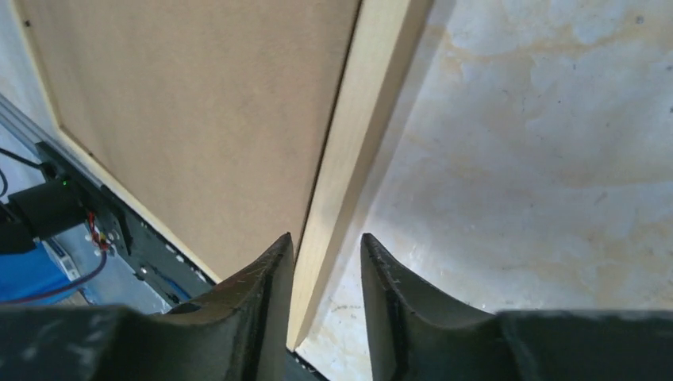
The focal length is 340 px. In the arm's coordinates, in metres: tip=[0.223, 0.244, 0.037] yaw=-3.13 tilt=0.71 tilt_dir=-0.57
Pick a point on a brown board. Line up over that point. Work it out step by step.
Brown board: at (192, 83)
Where the gripper would land: (359, 214)
Error right in the image ≈ -0.107 m
Error up in the image ≈ 0.050 m
Image right, in the arm's axes = (cos(yaw), sin(yaw)) = (cos(-3.13), sin(-3.13)) = (-1.000, -0.012)
Image up, in the arm's axes = (-sin(yaw), cos(yaw)) = (0.012, -1.000)
Move = error right × image right + error up × image up = -0.107 × (-1.000, -0.012) + 0.050 × (0.012, -1.000) = (0.108, -0.049) m
New position = tip + move = (0.223, 0.244) + (0.108, -0.049) = (0.331, 0.195) m
Length of the move = √(0.108² + (-0.049)²) = 0.119 m
Lined up already (within 0.02 m)? 0.119 ≥ 0.02, so no
